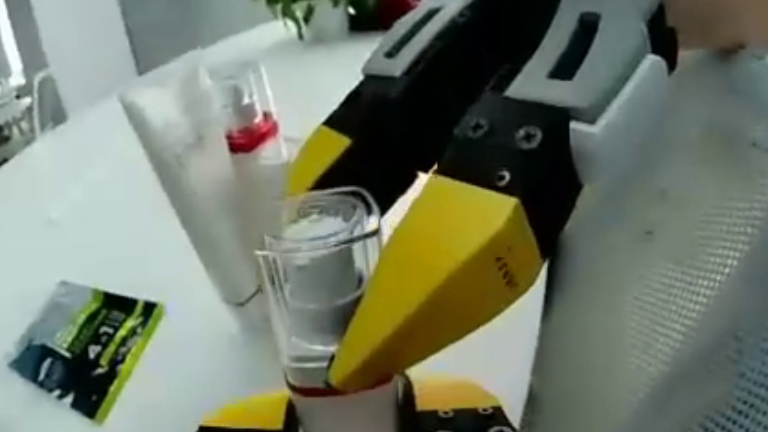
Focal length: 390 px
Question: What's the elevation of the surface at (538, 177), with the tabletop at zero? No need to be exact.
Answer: Its height is 18 cm.

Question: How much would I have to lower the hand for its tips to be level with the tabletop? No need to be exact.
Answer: The tips are 11 cm up.

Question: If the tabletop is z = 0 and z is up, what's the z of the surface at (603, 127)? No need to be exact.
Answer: It's 19 cm up.

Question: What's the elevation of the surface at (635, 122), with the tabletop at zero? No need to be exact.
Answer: It's 19 cm up.

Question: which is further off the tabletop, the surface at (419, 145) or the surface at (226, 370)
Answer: It's the surface at (419, 145).

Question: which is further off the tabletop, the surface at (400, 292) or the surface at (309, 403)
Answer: The surface at (400, 292) is higher.

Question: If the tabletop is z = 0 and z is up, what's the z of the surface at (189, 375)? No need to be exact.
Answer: It's 0 cm up.

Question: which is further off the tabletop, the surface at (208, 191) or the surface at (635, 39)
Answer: It's the surface at (635, 39).

